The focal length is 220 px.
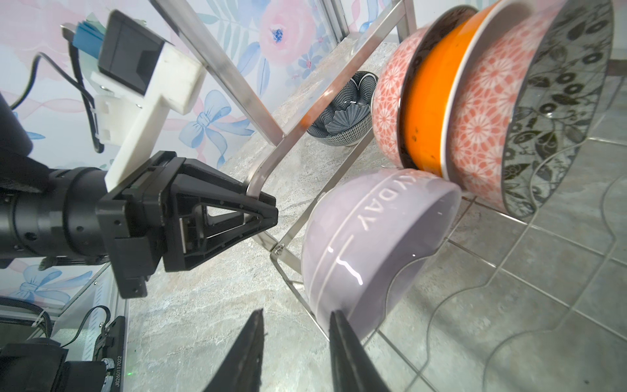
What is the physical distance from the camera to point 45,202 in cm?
13.3

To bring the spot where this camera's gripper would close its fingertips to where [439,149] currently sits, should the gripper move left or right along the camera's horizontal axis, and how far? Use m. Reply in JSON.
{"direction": "right", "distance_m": 0.089}

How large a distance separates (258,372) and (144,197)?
4.10 inches

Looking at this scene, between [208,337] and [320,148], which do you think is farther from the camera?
[320,148]

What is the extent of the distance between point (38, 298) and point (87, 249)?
688mm

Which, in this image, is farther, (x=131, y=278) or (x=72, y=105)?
(x=72, y=105)

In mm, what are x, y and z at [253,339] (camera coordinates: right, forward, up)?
(-15, 75, -46)

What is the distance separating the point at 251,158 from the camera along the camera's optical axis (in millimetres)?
470

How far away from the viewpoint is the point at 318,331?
0.775 feet

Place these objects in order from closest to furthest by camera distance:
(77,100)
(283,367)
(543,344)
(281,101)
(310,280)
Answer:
(310,280)
(543,344)
(283,367)
(77,100)
(281,101)

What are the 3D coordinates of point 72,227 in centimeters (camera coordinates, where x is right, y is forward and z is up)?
(-13.8, 13.6, -1.9)

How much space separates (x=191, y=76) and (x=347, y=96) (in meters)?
0.273

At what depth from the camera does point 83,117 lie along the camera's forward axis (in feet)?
1.359

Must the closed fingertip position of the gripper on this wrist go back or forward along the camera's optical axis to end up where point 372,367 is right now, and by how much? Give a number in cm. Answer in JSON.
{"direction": "back", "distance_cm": 3.2}

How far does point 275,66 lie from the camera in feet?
1.778

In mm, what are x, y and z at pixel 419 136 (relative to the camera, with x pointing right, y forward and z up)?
(82, 146, 37)

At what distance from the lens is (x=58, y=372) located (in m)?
0.311

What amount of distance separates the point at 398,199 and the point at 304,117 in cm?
10.6

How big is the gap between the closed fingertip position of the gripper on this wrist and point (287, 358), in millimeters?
186

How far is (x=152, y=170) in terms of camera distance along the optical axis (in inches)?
6.12

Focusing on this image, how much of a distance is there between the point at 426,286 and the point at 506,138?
0.483 ft

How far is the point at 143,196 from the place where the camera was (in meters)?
0.125

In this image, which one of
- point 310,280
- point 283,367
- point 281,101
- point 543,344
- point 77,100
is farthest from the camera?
point 281,101

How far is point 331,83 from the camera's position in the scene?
179 millimetres

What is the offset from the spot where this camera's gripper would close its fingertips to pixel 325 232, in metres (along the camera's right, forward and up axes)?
(0.016, 0.020, 0.032)

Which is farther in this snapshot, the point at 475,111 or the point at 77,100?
the point at 77,100

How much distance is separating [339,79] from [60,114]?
51.1 cm
